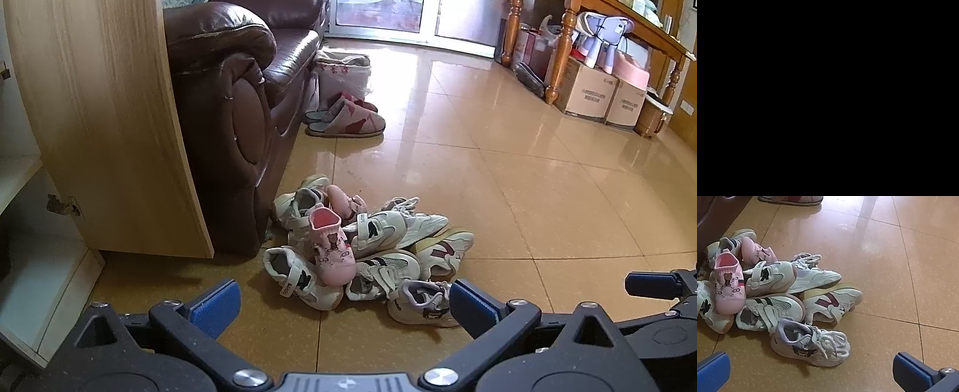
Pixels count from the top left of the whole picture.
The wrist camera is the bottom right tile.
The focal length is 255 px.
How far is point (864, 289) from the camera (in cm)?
69.4
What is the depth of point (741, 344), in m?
0.537
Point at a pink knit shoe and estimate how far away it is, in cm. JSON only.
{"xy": [727, 284], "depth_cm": 48.8}
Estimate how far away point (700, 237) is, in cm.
60.7
